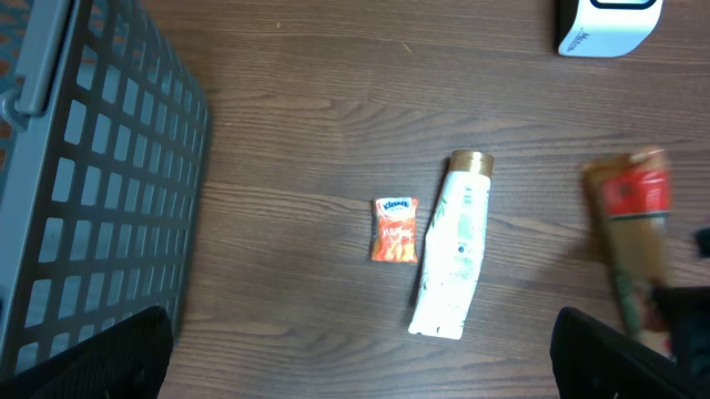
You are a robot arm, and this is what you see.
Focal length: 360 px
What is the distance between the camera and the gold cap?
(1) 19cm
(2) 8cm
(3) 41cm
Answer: 3
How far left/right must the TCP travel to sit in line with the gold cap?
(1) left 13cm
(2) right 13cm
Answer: 2
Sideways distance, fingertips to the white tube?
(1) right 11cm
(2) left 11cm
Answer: 1
